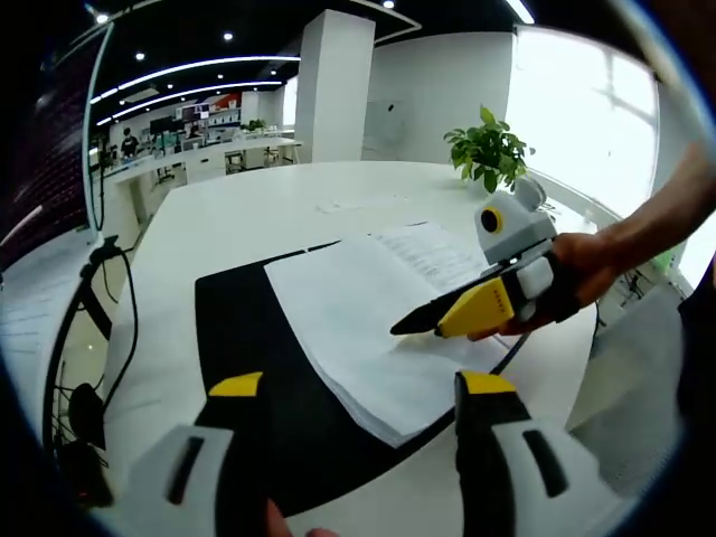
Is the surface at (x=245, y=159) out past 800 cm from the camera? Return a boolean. False
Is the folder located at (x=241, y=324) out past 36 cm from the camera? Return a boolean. False
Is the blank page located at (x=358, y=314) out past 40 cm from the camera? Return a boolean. False
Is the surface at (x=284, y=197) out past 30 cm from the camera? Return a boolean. True
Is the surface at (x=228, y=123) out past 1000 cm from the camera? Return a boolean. False
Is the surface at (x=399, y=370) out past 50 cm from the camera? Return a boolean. False
